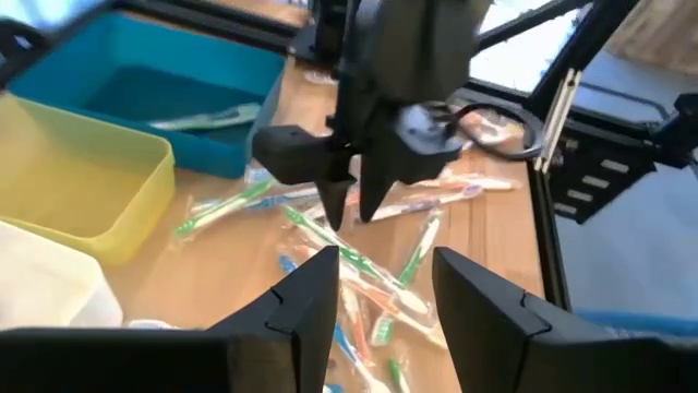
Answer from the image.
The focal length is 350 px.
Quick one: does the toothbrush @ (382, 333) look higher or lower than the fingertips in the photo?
Lower.
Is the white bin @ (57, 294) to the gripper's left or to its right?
left
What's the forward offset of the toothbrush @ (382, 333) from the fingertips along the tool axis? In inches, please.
7.1
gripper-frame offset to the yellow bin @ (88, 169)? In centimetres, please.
left 31.2; down 4.8; forward 28.9
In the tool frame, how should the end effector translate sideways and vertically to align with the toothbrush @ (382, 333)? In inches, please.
right 0.7; down 7.2
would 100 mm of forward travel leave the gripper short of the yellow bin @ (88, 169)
Yes.
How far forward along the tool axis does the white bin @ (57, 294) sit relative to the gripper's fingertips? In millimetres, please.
169
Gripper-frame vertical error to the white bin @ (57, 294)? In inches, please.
down 5.2
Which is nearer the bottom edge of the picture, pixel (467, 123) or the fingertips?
The fingertips.
